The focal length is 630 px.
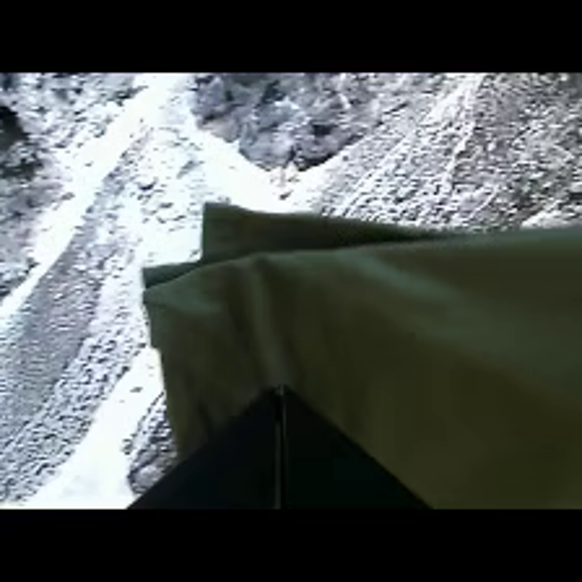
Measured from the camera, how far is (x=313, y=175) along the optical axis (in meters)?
0.339

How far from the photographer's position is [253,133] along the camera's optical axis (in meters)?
0.344

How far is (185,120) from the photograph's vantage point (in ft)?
1.143

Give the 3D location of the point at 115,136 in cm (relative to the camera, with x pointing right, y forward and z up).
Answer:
(-8.8, 35.4, 9.3)

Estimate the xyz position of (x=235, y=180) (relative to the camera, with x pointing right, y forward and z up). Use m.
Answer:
(-0.020, 0.345, 0.067)

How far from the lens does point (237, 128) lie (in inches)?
13.59

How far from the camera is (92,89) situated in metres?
0.354

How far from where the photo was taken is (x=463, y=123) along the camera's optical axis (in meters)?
0.331

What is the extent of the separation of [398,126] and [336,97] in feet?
0.122

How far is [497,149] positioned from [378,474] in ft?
0.847

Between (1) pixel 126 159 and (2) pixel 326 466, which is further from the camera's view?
(1) pixel 126 159

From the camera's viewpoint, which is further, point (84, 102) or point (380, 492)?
point (84, 102)

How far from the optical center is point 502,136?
0.329m

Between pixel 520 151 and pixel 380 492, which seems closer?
pixel 380 492

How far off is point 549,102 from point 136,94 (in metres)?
0.223

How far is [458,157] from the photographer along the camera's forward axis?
331 mm

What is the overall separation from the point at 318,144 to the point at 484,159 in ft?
0.290

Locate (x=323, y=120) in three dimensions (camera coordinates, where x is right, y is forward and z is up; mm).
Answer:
(28, 340, 98)

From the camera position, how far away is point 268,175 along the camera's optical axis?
13.47 inches

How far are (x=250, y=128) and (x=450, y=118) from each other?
108 millimetres
